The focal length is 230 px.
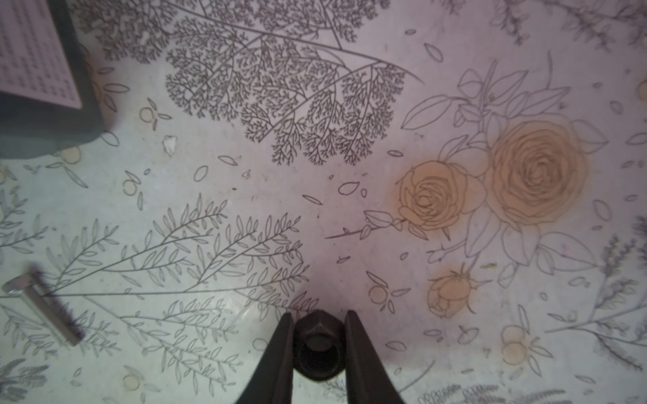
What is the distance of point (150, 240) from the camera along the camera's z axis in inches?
3.80

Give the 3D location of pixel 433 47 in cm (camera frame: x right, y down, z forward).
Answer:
(4.3, -5.3, 8.6)

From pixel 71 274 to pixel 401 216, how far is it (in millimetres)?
144

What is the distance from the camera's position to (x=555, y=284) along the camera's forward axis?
0.095m

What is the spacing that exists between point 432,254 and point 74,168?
6.00 inches

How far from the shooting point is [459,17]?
0.277 ft

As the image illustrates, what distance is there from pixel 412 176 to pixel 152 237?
0.111 m

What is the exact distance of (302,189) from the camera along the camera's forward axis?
0.093m

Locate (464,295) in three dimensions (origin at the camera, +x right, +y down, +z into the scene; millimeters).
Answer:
(62, 39, 96)

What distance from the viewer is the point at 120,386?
0.104m

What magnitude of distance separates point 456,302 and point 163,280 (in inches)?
4.99

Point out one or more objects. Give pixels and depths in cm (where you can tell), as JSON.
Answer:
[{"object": "bench", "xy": [244, 182], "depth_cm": 9.3}, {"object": "box", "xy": [45, 137]}, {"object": "silver screw", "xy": [42, 309]}, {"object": "black nut", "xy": [317, 344], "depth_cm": 9.3}]

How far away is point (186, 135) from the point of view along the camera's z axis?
91 millimetres

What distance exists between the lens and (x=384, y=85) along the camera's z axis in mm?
88

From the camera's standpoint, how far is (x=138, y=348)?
0.335ft

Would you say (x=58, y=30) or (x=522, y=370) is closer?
(x=58, y=30)
